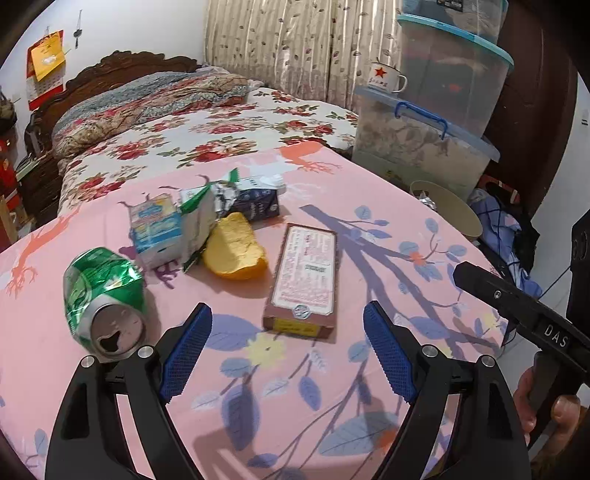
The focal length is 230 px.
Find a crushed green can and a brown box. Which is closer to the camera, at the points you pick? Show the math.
Crushed green can: pixel (103, 285), depth ~ 15.5 cm
Brown box: pixel (302, 299), depth ~ 18.7 cm
Comparison: 15.5 < 18.7
Answer: crushed green can
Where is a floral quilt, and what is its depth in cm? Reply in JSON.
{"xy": [273, 119], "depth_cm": 97.2}
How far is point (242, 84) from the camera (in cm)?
118.9
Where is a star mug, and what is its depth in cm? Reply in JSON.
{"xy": [384, 77], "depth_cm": 46.2}
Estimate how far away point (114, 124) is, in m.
0.811
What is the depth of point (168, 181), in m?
0.372
